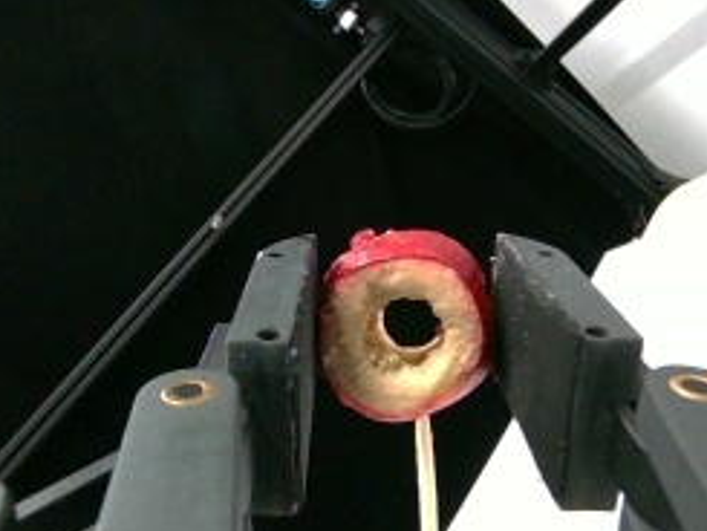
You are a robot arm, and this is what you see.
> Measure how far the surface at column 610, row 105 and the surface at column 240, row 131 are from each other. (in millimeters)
Close to 1105 mm.
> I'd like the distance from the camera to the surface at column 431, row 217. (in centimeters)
It's about 155.2 cm away.
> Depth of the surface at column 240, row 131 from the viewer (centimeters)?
That's 137.6 cm.
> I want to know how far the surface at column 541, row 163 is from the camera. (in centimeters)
162.8 cm from the camera.
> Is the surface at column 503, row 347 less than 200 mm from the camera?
yes
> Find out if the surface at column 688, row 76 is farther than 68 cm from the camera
yes
